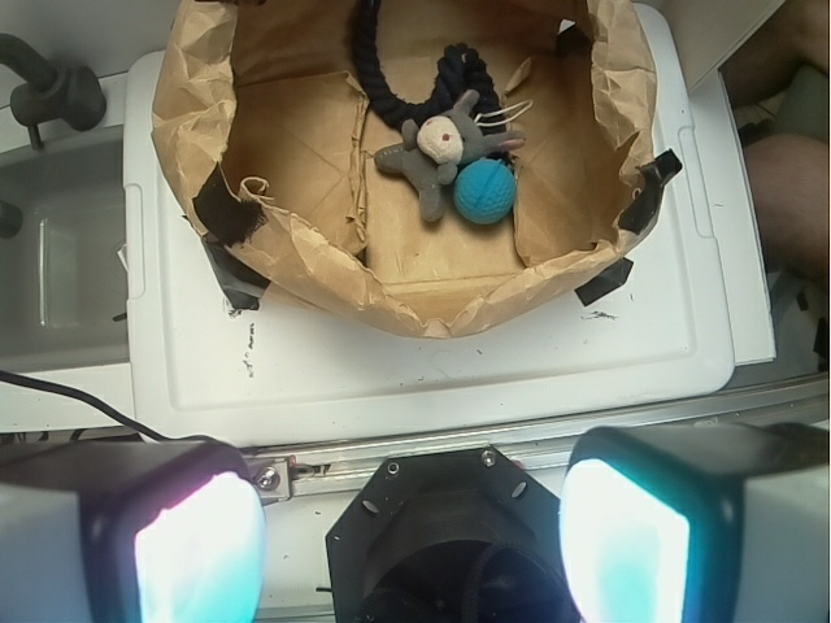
Q1. Left or right: which direction should I push the paper bag at 266,133 to close its gap with the photo's centre line? Format: JSON
A1. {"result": "right"}

Q2. Suppose the image is mirrored so that its left and right trade places. Is the paper bag at 266,133 then on the left or right side? Format: JSON
A2. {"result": "right"}

